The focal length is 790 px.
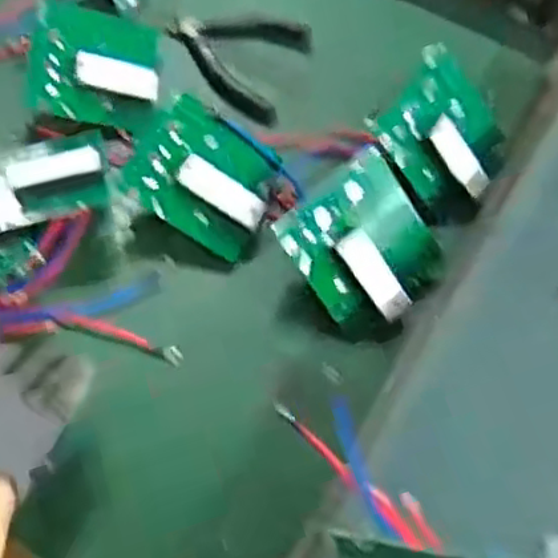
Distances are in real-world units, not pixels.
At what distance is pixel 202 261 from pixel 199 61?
0.808 ft

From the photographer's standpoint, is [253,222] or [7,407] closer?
[7,407]

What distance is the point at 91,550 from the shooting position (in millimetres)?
660

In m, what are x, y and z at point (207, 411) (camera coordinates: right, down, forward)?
(-0.063, 0.113, 0.683)

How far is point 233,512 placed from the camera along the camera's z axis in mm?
661

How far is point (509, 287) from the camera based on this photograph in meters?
0.746

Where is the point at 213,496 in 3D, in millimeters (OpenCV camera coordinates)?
(-57, 180, 667)

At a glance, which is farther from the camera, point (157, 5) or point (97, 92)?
point (157, 5)

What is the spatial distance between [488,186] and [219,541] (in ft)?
1.321

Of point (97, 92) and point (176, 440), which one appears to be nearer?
point (176, 440)

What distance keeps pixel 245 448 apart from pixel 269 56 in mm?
431

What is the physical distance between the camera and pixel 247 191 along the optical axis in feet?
2.338

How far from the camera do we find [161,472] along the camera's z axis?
0.672 metres

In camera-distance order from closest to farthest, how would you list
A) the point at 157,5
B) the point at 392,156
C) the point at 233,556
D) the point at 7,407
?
the point at 7,407 → the point at 233,556 → the point at 392,156 → the point at 157,5

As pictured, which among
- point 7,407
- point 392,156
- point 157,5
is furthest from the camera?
point 157,5

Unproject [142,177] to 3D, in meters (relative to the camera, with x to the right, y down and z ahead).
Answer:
(-0.125, -0.093, 0.703)

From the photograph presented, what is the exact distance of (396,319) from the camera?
71.3 centimetres

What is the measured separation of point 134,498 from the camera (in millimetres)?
668

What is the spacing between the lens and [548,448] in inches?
28.85

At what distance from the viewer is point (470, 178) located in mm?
767

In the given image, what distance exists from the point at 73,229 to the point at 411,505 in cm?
37.5

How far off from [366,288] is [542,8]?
1.370 metres

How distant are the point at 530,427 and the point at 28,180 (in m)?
0.497
